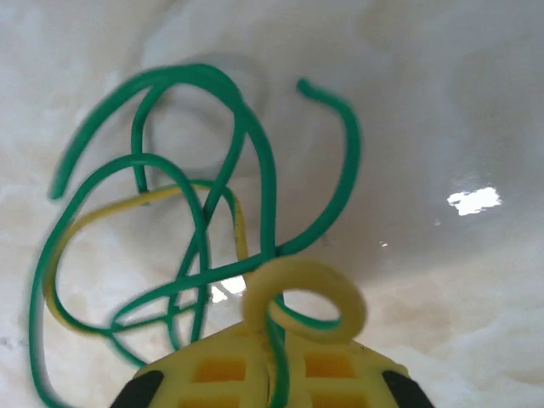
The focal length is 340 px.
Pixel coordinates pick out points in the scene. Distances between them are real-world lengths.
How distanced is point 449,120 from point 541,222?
0.037m

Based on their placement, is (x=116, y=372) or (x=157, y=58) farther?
(x=116, y=372)

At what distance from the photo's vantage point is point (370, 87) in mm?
80

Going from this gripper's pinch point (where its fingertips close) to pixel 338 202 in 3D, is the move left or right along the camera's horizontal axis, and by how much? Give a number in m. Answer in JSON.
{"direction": "right", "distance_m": 0.018}

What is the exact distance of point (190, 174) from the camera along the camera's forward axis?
99 mm

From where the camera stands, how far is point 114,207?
0.108m

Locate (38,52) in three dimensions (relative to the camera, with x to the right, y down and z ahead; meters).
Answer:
(-0.065, -0.043, 0.093)

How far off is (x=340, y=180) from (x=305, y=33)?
0.037 m

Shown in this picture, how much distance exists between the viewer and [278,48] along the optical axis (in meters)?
0.081

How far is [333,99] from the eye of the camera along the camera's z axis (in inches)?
3.27

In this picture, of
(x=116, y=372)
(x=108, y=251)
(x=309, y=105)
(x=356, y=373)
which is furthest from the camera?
(x=116, y=372)

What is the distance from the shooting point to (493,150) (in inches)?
3.17

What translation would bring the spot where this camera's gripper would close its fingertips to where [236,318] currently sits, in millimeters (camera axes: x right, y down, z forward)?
(-13, 4, 25)

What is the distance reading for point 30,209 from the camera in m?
0.116

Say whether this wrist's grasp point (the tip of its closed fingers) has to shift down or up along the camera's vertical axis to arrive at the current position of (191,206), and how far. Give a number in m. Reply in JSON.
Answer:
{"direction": "up", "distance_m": 0.036}

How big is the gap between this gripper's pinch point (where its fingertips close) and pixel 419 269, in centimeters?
4.6

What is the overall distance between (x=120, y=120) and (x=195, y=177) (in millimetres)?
27

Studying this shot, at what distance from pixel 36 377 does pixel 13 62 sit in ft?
0.471

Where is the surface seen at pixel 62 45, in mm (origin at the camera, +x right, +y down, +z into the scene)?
(-57, -44, 91)

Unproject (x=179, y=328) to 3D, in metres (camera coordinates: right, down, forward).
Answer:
(-0.035, 0.046, 0.126)

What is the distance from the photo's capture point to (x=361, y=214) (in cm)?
9.4

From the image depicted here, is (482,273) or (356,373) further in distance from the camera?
(482,273)

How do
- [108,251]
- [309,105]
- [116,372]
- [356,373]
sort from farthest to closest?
[116,372], [108,251], [309,105], [356,373]

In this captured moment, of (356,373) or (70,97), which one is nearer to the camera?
(356,373)

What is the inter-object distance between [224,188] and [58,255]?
70 millimetres

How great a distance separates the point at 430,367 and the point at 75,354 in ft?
0.472

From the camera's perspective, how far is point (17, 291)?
0.135 metres
